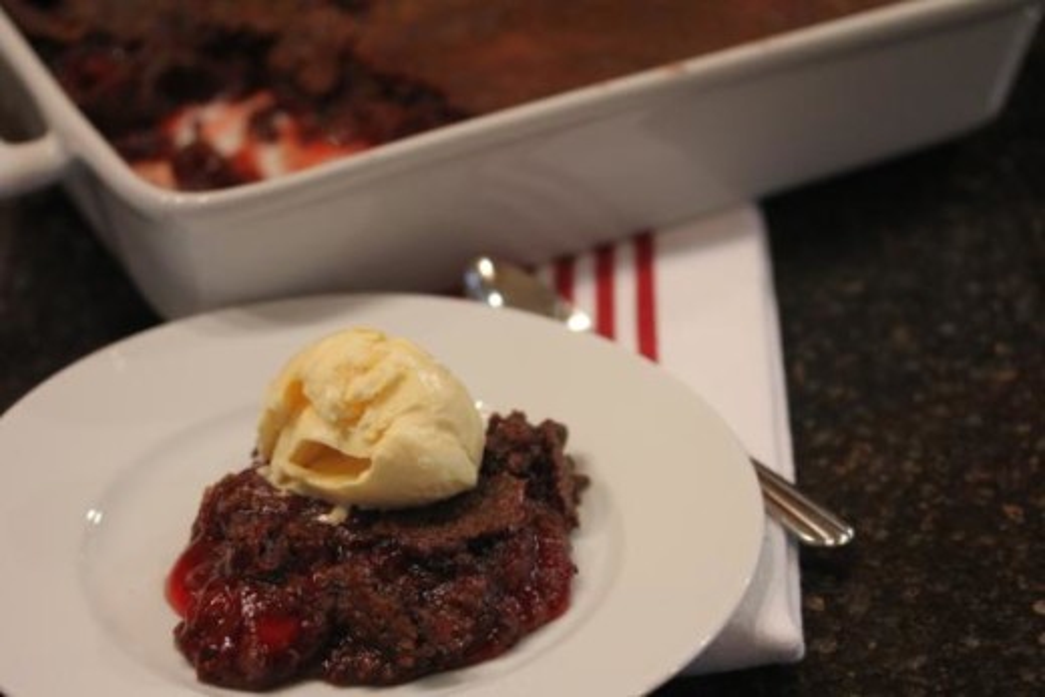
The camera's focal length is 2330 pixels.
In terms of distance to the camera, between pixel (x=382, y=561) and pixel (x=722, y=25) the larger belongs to pixel (x=722, y=25).
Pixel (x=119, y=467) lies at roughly 71.6cm from the camera.
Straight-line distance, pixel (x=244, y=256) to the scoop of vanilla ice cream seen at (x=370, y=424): 12.8cm.
